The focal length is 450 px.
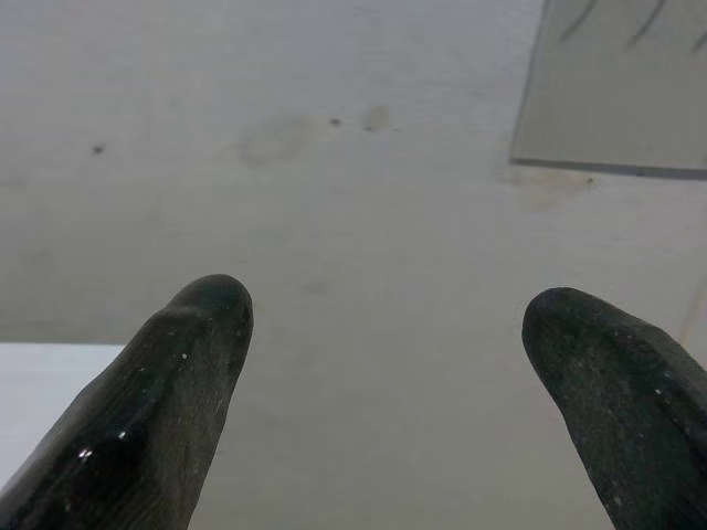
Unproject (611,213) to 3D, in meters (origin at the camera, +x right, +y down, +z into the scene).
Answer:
(0.283, -0.055, 0.509)

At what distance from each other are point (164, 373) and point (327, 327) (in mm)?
491

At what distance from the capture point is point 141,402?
2.37 inches

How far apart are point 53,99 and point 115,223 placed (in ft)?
0.432

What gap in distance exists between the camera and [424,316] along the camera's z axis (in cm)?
55.2

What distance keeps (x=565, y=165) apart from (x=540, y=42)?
0.127m

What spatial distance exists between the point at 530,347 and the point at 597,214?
1.548 feet

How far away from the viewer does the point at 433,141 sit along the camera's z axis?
46.8cm

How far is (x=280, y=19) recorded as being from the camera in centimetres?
41.6

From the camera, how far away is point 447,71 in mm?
440

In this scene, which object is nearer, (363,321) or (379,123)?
(379,123)

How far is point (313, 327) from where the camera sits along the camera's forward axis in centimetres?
55.1

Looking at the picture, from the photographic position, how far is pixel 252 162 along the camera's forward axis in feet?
1.540

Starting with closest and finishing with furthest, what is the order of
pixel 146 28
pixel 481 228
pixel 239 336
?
pixel 239 336 < pixel 146 28 < pixel 481 228

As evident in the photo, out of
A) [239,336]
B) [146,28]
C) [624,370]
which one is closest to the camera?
[624,370]

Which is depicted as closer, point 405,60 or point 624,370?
point 624,370

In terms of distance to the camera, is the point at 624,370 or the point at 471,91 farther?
the point at 471,91

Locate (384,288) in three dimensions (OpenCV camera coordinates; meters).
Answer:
(0.029, 0.031, 0.535)

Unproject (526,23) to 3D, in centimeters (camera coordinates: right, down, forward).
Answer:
(15.6, -22.5, 42.5)

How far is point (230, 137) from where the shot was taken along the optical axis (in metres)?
0.458

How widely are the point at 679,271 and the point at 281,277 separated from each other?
0.477 metres

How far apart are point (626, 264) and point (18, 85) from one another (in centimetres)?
67.6

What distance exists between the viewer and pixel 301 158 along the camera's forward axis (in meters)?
0.470
